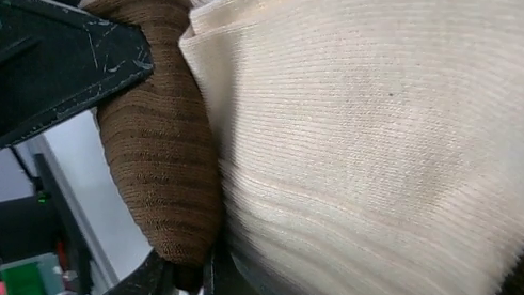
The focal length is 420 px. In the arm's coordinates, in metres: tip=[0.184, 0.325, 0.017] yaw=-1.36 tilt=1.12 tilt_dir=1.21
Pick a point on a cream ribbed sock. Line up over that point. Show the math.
Cream ribbed sock: pixel (369, 78)
Spot straight below the gripper: (217, 235)
Gap right in the picture ≈ 0.059 m
Gap up in the picture ≈ 0.061 m
Picture right, in the arm's axes = (cos(yaw), sin(yaw)) = (cos(-1.36), sin(-1.36)) = (0.209, -0.978)
Picture up, in the arm's axes = (-sin(yaw), cos(yaw)) = (0.978, 0.209)
Move = gap right × picture right + gap up × picture up = 0.059 × (0.209, -0.978) + 0.061 × (0.978, 0.209) = (0.072, -0.045) m
Goal = tip + move = (0.184, 0.325) + (0.072, -0.045) = (0.256, 0.280) m
Distance to move = √(0.072² + (-0.045)²) = 0.085 m
Lined up to begin with (within 0.02 m)? 0.085 ≥ 0.02, so no
